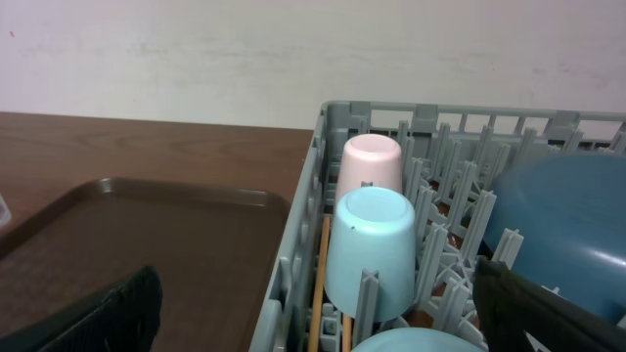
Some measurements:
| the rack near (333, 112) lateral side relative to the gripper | Right |
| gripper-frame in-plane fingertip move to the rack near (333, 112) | 3.1cm right; 3.9cm down |
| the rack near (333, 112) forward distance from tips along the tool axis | 38.7cm |
